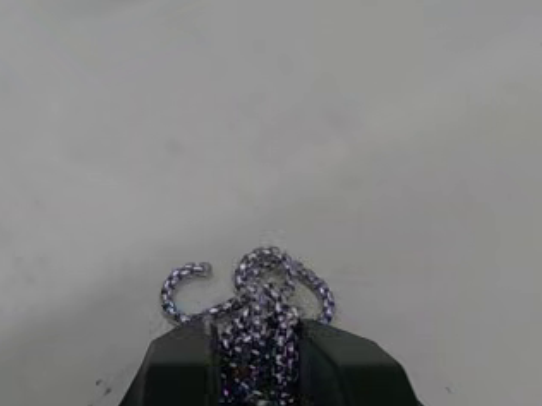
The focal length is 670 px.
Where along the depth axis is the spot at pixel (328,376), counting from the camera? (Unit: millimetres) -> About 77 millimetres.
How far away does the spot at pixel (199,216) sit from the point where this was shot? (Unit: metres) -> About 0.122 metres.
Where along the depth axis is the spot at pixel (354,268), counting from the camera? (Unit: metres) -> About 0.120 metres.
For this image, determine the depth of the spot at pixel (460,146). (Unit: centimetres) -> About 13.8 centimetres.
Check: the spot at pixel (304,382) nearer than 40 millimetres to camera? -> No.
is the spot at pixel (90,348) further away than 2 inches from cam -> Yes.
